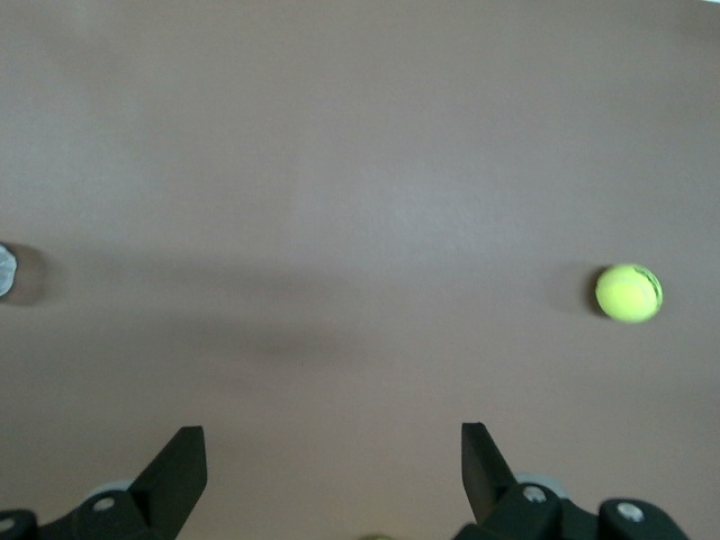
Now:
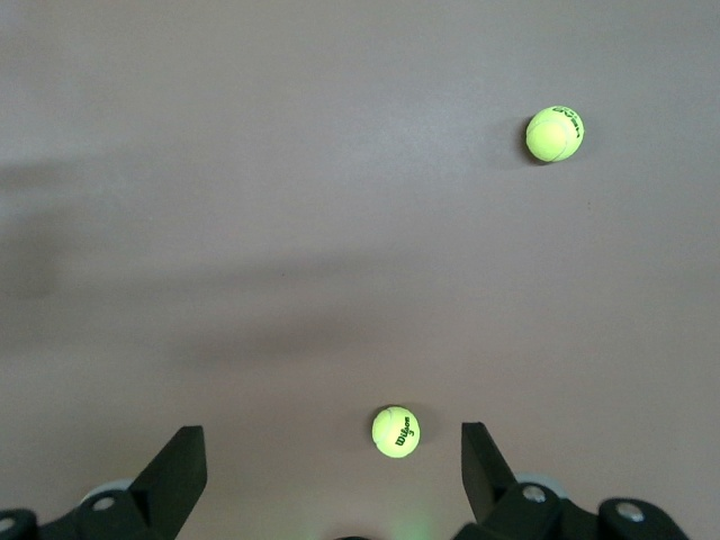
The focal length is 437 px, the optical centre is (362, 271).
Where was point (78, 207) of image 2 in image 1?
[95, 231]
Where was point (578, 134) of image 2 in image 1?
[658, 303]
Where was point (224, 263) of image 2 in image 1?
[239, 333]
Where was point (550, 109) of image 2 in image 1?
[631, 267]
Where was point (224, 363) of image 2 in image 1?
[205, 443]
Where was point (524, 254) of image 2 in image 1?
[563, 405]
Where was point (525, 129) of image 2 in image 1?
[597, 278]
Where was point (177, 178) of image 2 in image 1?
[215, 229]
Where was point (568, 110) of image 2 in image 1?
[650, 274]
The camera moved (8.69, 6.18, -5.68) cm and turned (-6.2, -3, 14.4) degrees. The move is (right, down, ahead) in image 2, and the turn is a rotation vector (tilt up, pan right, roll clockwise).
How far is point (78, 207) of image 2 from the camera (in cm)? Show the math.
Same point in image 1: (95, 231)
Lens distortion: small
With the camera's turn undone = (95, 231) rotated by (6.2, 3, -14.4) degrees = (116, 249)
Parallax in y = 249 - 207 = 42 px
Pixels from centre = 249 - 271 = -22 px
Depth = (focal length * move down - pixels from centre * move ahead) / parallax = (437 * 6.18 - (-22) * (-5.68)) / 42 = (2700.66 - 124.96) / 42 = 2575.7 / 42 = 61.3 cm
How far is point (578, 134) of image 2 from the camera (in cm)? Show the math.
Same point in image 1: (658, 303)
Lens distortion: small
With the camera's turn undone = (658, 303) rotated by (6.2, 3, -14.4) degrees = (687, 175)
Parallax in x = 687 - 578 = 109 px
Pixels from centre = 687 - 362 = 325 px
Depth = (focal length * move right - pixels from centre * move ahead) / parallax = (437 * 8.69 - 325 * (-5.68)) / 109 = (3797.53 - (-1846)) / 109 = 5643.53 / 109 = 51.8 cm
